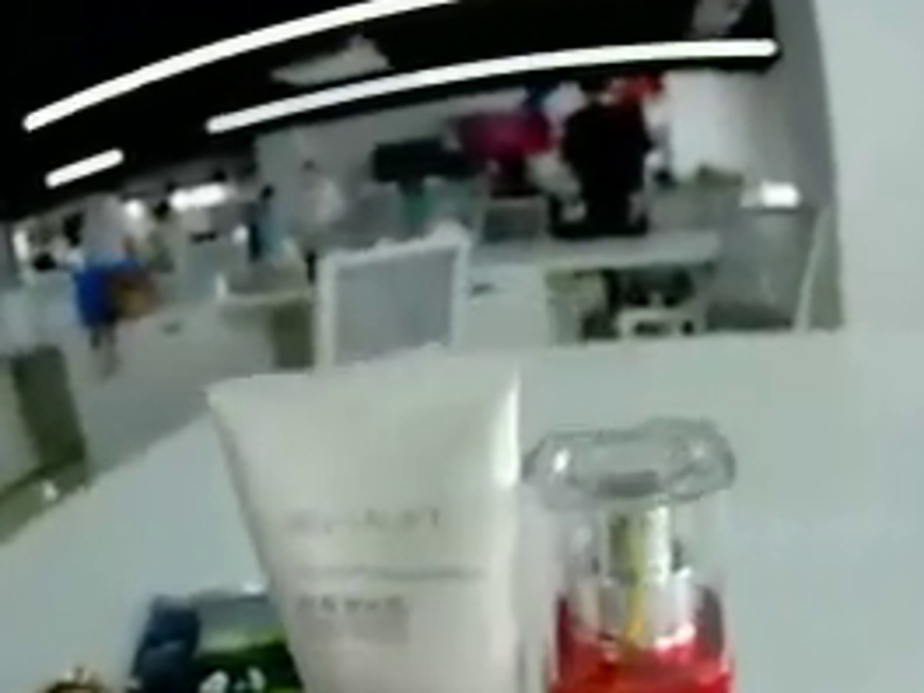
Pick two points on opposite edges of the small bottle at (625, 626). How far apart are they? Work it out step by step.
True size ~ 3.5 cm
Endpoints: (551, 626), (726, 626)
Size in pixels = 726 - 551 = 175 px
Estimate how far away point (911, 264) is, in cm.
230.6
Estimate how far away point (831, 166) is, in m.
2.31
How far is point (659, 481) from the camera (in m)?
0.13
